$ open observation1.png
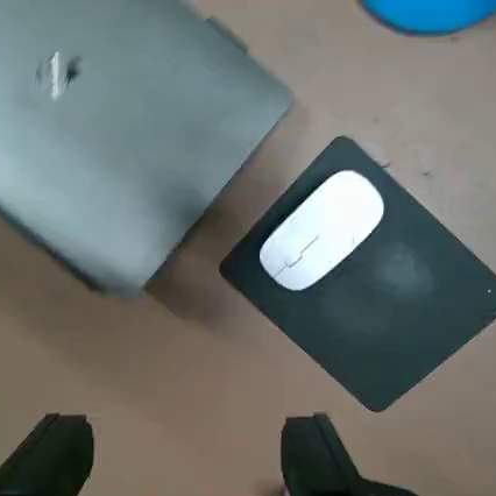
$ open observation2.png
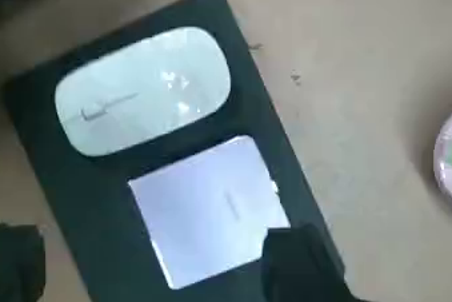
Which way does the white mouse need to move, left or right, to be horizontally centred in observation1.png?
left
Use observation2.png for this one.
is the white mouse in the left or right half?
left
